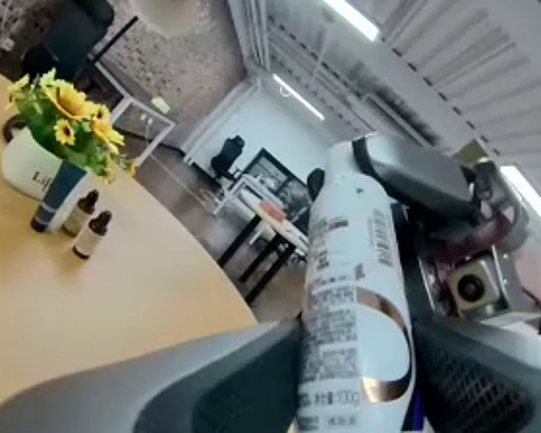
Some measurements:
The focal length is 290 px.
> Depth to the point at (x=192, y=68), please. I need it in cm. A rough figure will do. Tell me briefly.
In camera coordinates, the point at (x=192, y=68) has a depth of 436 centimetres.
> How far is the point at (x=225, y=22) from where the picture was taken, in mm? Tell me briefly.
The point at (x=225, y=22) has a depth from the camera of 3924 millimetres.
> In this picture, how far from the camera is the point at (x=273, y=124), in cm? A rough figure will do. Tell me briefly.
The distance between the lens and the point at (x=273, y=124) is 547 centimetres.
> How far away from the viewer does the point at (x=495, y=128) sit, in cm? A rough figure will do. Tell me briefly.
The distance from the camera to the point at (x=495, y=128) is 249 centimetres.
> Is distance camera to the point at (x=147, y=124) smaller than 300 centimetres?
no
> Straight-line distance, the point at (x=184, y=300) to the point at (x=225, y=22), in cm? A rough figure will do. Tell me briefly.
distance from the point at (x=184, y=300) to the point at (x=225, y=22) is roughly 458 centimetres
